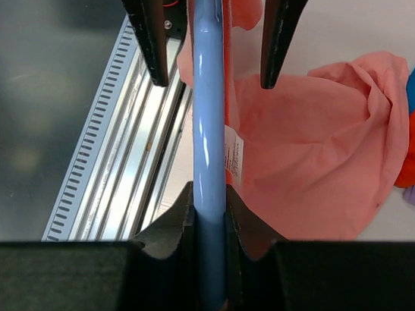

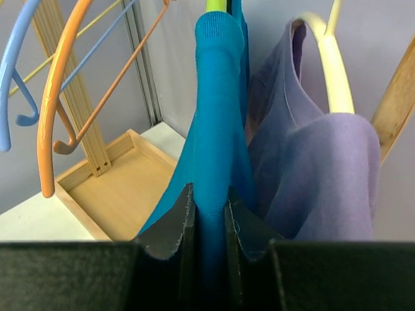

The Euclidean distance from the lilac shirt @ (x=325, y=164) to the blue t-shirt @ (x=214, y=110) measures 2.4 in.
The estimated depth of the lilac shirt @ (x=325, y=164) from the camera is 5.6 in.
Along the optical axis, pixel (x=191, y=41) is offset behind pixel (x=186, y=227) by 19.5 in.
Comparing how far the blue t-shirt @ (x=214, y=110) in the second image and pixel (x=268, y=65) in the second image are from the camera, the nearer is the blue t-shirt @ (x=214, y=110) in the second image.
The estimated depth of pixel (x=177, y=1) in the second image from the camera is 21.6 in.
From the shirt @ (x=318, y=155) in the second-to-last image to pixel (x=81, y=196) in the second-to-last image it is 14.0 in.
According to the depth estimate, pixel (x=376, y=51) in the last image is 12.8 in from the camera.
